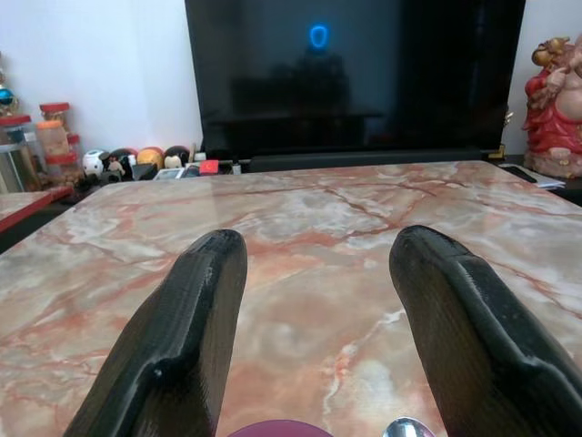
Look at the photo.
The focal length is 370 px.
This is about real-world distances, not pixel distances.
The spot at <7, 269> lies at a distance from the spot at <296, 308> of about 16.2 inches.
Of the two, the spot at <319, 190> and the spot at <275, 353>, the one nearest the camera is the spot at <275, 353>.
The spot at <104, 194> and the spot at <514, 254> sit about 30.3 inches from each other.
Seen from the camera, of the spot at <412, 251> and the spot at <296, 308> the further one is the spot at <296, 308>.
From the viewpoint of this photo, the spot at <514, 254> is 17.1 inches away.
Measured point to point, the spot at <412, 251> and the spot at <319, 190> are 24.3 inches apart.
